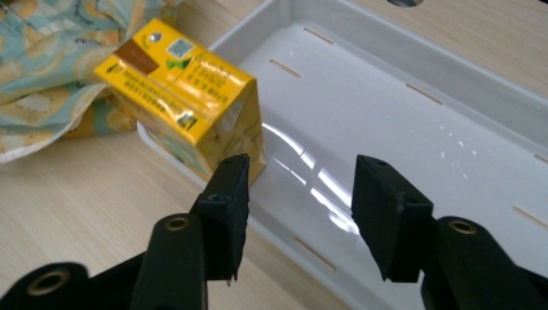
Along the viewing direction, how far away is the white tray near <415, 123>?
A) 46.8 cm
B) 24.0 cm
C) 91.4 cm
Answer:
B
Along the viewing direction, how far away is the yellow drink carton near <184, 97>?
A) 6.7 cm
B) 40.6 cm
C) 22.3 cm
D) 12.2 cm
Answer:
D
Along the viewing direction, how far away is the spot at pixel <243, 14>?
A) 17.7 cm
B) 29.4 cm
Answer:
B
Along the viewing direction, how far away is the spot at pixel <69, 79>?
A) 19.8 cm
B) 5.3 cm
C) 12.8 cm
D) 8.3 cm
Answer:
A
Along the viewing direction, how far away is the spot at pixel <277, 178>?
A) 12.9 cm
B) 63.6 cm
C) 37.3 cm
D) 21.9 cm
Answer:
D
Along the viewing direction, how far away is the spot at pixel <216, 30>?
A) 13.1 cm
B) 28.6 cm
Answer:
B
